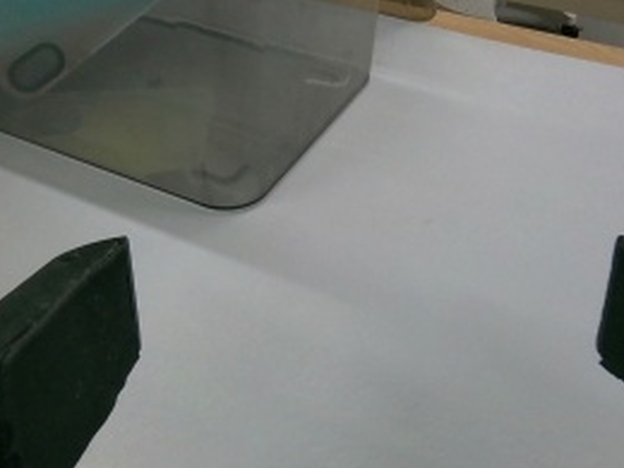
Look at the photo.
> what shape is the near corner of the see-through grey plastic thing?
Rounded
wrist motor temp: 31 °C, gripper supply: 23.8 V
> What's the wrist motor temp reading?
The wrist motor is at 31 °C.
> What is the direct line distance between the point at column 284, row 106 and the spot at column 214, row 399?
approx 12 cm
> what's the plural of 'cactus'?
It's 'cacti', though 'cactuses' is also accepted.
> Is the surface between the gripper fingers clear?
Yes, it's clear.
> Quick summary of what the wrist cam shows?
Two dark gripper fingers over a white surface, with part of a see-through grey plastic object at the upper left.
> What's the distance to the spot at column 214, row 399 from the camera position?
Somewhere near 17 cm.
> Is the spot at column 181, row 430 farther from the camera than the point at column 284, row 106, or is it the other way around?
The point at column 284, row 106, it's more distant.
